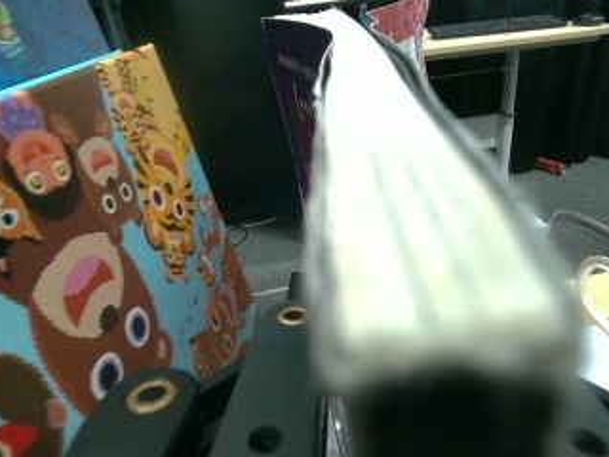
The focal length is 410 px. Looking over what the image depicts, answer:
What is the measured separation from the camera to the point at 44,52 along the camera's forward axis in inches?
4.38

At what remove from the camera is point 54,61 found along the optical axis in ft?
0.372

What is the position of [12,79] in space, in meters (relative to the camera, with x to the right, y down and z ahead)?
(-0.068, -0.035, 0.100)

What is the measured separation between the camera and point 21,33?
0.106 m

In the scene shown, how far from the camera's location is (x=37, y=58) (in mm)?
109

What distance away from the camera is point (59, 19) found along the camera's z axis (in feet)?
0.393

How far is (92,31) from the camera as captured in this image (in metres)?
0.133

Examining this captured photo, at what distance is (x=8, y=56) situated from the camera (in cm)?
10.0

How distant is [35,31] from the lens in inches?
4.33

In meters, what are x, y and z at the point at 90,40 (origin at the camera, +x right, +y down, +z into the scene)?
(-0.066, -0.058, 0.131)
